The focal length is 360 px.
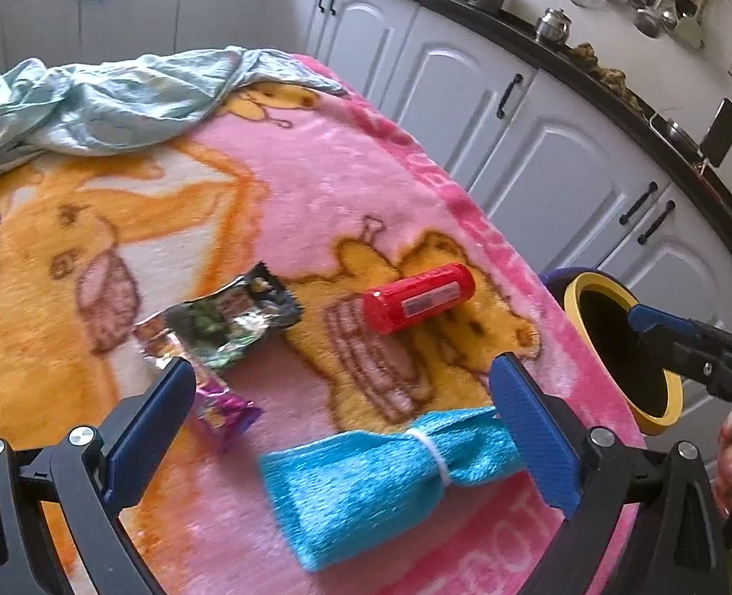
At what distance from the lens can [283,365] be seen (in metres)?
0.215

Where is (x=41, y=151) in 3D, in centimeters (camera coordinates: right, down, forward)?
(-31.9, -13.6, 22.2)

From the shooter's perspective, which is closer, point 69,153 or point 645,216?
point 69,153

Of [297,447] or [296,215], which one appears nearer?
[297,447]

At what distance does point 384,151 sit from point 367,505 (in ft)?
1.197

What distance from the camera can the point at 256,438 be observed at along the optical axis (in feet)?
0.602

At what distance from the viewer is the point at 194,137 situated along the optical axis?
0.307 meters

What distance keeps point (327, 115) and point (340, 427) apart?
1.203 ft

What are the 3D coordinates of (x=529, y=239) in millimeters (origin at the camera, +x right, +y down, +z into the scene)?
(422, -141, 846)

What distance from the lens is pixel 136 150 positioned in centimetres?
27.0

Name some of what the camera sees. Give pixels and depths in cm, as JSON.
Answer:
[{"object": "blue crepe roll", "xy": [389, 468], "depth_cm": 16.5}, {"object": "small purple wrapper", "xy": [223, 409], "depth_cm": 16.8}, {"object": "red cylindrical container", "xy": [418, 297], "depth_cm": 24.7}, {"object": "crumpled foil wrapper", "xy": [226, 322], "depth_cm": 20.8}]

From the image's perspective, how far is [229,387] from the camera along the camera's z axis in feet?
0.638

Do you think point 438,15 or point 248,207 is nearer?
point 248,207

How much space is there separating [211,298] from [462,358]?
0.183 m

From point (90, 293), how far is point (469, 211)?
365mm

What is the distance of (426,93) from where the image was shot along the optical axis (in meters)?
0.880

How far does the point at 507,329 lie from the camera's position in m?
0.295

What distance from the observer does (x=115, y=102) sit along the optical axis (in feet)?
0.848
